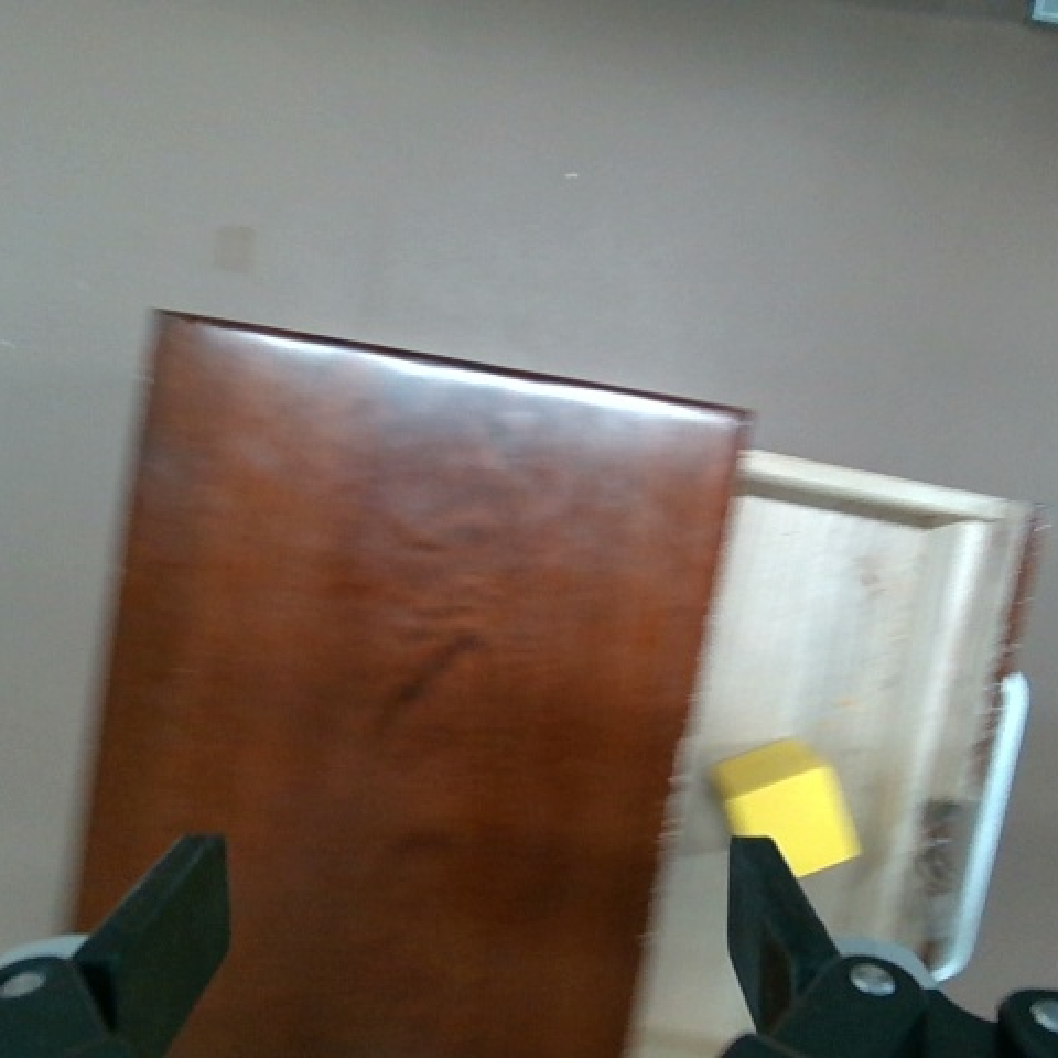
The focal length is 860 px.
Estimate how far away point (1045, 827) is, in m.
0.571
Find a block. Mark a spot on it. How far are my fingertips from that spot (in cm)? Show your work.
Where the fingertips would meet: pixel (477, 861), depth ≈ 16.4 cm
Block: pixel (781, 792), depth ≈ 41.0 cm
Ahead = object depth - fingertip depth = 41.0 - 16.4 = 24.6 cm
Right of the fingertips ≈ 13.1 cm
Down from the fingertips ≈ 6.0 cm
Total distance = √(ahead² + right² + down²) = √(24.6² + 13.1² + 6.0²) = 28.5 cm
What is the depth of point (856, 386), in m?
0.560
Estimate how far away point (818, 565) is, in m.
0.447
